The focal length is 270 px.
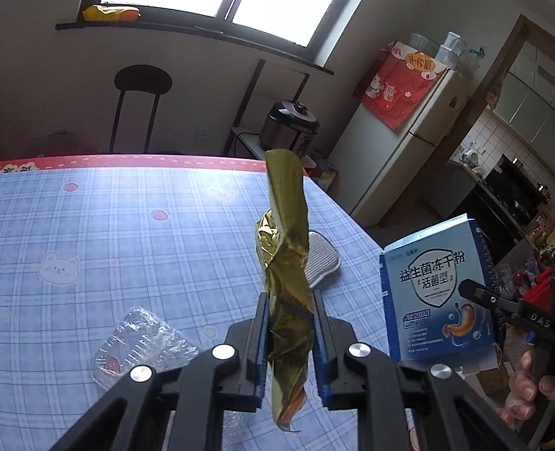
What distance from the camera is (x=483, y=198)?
2.531 metres

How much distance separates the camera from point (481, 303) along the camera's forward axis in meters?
0.198

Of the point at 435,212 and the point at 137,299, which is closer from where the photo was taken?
the point at 137,299

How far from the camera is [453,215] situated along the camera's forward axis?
2.888 m

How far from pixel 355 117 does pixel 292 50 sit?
2.104 ft

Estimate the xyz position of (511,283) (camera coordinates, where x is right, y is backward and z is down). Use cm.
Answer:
(244.5, -195.0, 58.6)

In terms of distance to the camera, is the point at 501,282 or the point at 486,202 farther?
the point at 486,202

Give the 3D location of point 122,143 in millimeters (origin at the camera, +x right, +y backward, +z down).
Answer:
(-791, -1159, -421)

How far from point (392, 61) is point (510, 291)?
8.073 ft

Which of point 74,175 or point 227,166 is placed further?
point 227,166

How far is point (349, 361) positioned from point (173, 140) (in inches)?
59.07

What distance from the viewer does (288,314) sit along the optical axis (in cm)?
10.1

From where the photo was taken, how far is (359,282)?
47.8 cm

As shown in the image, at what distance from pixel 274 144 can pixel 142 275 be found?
1129mm

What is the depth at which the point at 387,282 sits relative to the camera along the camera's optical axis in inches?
11.64

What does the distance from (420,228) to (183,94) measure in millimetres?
2540

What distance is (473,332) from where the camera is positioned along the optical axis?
205 mm

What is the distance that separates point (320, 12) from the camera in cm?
128.3

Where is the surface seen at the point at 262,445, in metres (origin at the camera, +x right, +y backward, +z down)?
(-0.020, -0.223, 0.243)

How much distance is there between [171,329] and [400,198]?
6.960ft

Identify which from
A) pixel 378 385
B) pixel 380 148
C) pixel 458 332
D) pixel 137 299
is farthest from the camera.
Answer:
pixel 380 148

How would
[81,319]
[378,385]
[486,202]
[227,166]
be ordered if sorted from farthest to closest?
[486,202], [227,166], [81,319], [378,385]

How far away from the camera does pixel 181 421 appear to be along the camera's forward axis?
4.7 cm
